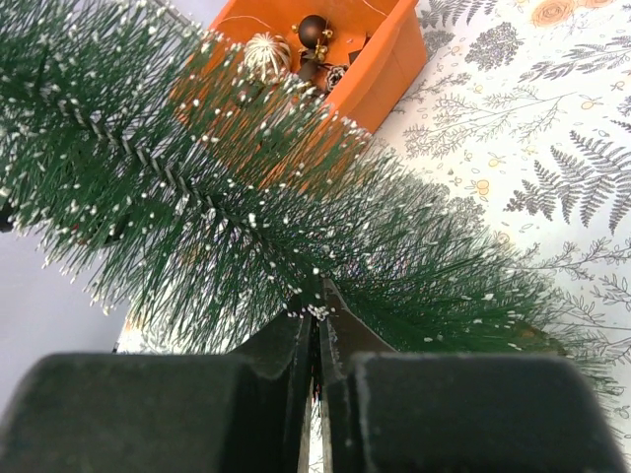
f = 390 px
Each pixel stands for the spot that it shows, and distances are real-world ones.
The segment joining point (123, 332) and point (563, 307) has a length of 65.0 centimeters.
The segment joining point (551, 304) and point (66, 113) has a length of 32.8 centimeters.
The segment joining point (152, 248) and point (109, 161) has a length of 3.2 centimeters.
